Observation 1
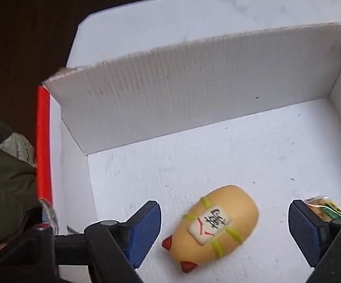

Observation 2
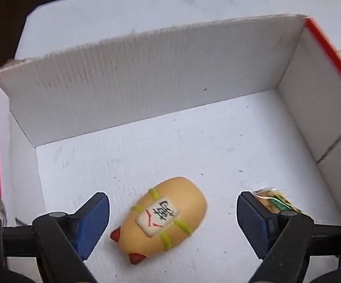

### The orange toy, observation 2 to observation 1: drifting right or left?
Right

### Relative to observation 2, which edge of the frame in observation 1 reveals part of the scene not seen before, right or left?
Left

